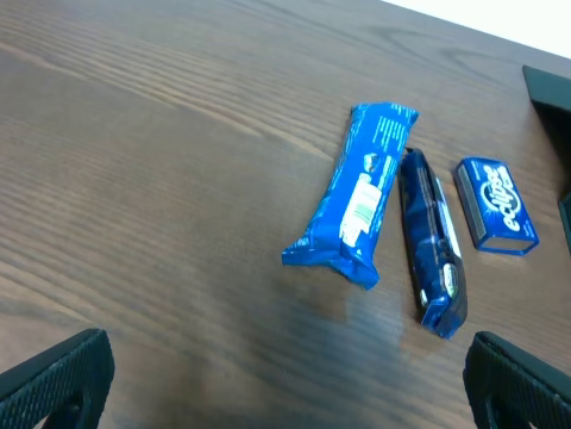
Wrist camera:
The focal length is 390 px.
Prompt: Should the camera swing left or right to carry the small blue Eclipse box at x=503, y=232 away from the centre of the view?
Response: Left.

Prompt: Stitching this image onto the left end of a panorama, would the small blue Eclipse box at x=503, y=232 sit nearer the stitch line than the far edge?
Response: Yes.

